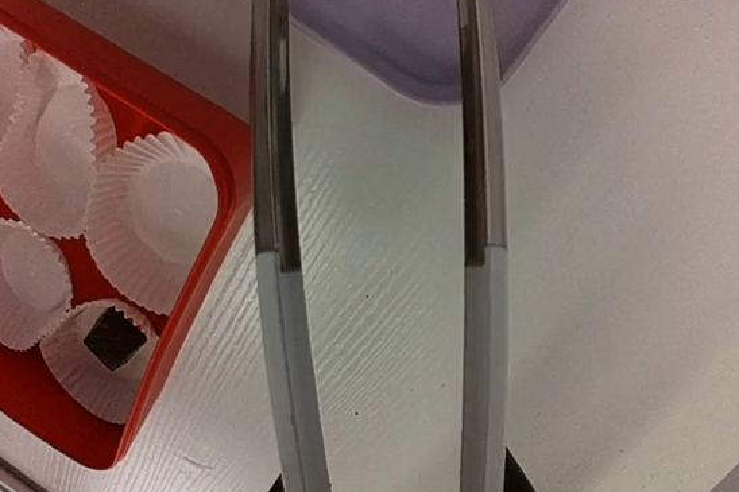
What lateral offset separates the lilac rectangular plastic tray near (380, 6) from the gripper's fingertips in cm? Number only. Positive means right.
Answer:
-0.6
How far from the tips of my gripper is the orange plastic box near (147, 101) in cm? Number only.
Answer:
13.4
Seen from my wrist camera, is the lilac rectangular plastic tray above or below my line, and how far in cm? Number only. Positive means up.
Answer:
+9.3
What's the camera depth reading for the lilac rectangular plastic tray in cm? Number only.
Answer:
17.8
